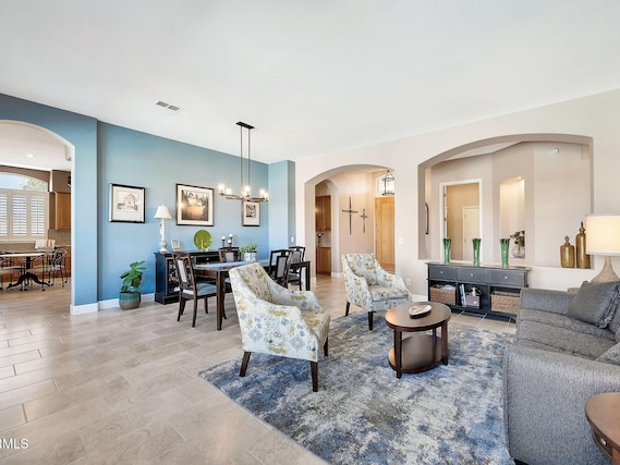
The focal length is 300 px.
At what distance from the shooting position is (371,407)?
2025 mm

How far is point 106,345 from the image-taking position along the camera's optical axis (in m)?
3.08

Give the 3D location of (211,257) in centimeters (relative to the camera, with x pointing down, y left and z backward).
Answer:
(47, 187, -551)

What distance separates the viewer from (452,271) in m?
4.69

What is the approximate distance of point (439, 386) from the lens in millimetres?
2341

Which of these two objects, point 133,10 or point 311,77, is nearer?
point 133,10

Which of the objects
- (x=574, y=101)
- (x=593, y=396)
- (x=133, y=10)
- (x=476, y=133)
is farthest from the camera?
(x=476, y=133)

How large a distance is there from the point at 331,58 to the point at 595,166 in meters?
3.53

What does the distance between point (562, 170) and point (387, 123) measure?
11.3 feet

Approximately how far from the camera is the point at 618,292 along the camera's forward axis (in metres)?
2.50

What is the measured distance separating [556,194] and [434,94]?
11.7ft

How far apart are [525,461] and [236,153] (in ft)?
20.7

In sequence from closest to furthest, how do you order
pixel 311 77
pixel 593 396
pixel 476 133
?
pixel 593 396 → pixel 311 77 → pixel 476 133

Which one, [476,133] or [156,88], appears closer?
[156,88]

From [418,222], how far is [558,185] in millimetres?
2653

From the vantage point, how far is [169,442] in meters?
1.67

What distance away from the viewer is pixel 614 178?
3694mm

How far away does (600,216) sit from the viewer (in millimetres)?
3140

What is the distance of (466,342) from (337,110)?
3362 mm

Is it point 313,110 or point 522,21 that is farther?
point 313,110

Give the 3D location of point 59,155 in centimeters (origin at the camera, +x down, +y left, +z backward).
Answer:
(-178, 579, -658)

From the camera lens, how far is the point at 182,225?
5.67 metres

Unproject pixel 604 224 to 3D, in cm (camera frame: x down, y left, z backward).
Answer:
(-8, -296, -311)
